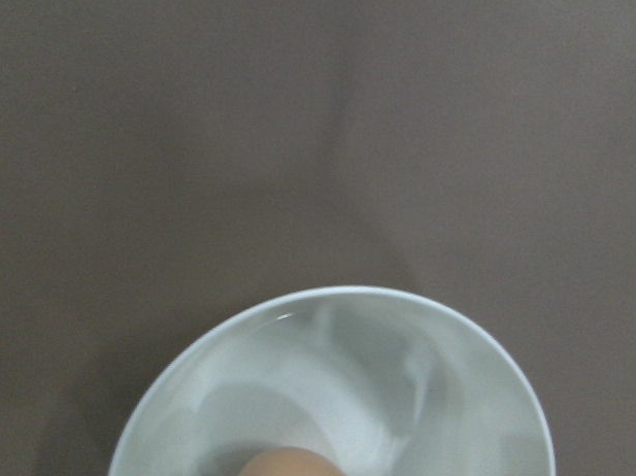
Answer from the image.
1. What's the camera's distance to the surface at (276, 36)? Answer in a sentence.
The surface at (276, 36) sits about 153 millimetres away.
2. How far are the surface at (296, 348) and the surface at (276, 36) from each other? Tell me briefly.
Best guess: 102 millimetres.
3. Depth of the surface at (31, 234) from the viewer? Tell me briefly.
About 148 millimetres from the camera.
